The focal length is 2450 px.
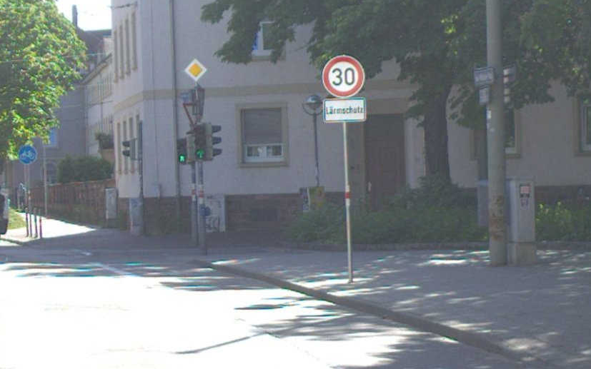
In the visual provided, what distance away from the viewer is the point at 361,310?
2859 cm

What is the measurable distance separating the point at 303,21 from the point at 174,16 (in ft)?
23.4

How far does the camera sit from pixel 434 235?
45.8 m

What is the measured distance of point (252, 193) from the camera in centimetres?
6954

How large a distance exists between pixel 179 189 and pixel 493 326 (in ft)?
152

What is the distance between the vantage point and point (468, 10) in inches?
1950

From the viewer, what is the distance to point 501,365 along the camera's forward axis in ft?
68.5

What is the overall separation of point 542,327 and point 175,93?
46.7m

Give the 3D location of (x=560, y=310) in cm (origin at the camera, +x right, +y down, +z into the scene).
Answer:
(279, 131, 2587)

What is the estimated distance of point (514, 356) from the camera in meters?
21.7

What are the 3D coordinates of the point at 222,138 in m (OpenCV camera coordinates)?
(-1.69, -1.07, 56.69)

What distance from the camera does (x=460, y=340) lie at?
77.9 feet

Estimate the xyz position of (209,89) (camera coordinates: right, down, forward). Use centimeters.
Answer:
(-232, -253, 6567)

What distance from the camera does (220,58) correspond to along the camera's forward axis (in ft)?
186

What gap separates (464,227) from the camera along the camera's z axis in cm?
4512
